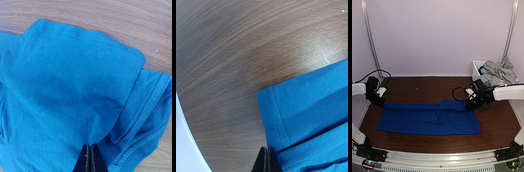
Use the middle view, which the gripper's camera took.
Q: Say the depth of point (205, 41).
A: 15.2 cm
Q: Say the depth of point (334, 14).
A: 11.0 cm
Q: Say the depth of the stitched hem at (274, 118).
A: 12.9 cm
Q: Say the depth of point (243, 112).
A: 14.3 cm
Q: Say the depth of point (313, 111).
A: 11.9 cm
